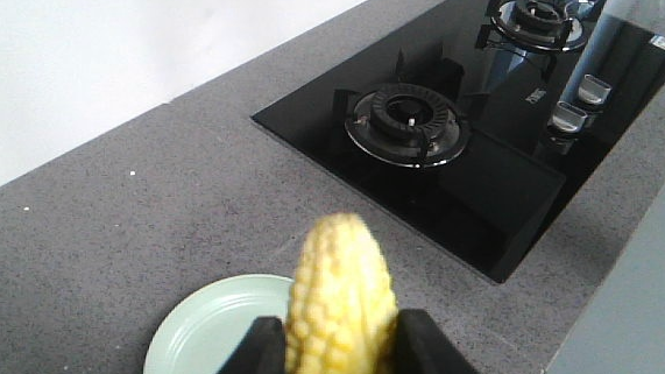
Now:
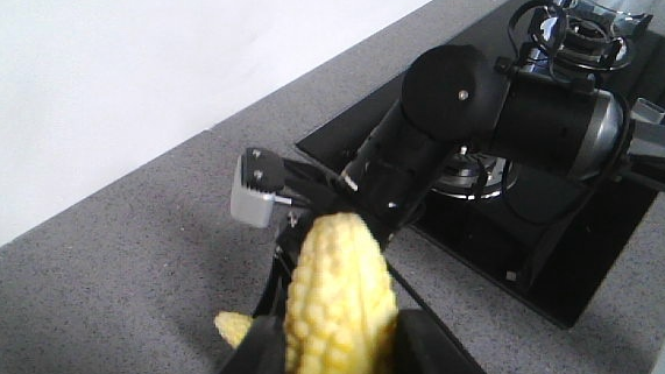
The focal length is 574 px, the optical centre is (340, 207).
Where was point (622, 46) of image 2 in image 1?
[574, 26]
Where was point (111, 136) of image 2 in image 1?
[67, 104]
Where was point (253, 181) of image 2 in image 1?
moved
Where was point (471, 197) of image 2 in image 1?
[416, 166]
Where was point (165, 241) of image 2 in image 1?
[118, 204]
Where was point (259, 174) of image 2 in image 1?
moved
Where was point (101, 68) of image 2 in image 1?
[54, 36]
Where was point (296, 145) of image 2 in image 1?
[251, 117]
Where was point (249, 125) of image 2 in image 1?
[208, 99]
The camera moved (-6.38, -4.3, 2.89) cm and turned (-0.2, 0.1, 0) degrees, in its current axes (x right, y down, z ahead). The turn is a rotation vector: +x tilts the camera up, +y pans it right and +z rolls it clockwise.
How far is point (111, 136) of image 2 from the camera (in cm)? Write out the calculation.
Same point in image 1: (67, 104)
Lens distortion: small
Corrected for the turn = (67, 104) rotated by (0.2, -0.1, 0) degrees = (66, 102)
Parallax in x = 66 − 111 = -45 px
Pixels from centre = 66 − 340 = -274 px
Depth = (focal length × move right − pixels from centre × move ahead) ÷ parallax = (574 × (-6.38) − (-274) × 2.89) ÷ (-45) = (-3662.12 − (-791.86)) ÷ (-45) = -2870.26 ÷ (-45) = 63.8 cm
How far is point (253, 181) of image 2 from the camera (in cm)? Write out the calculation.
Same point in image 1: it moved, so can't triangulate
Estimated depth ≈ 35.8 cm
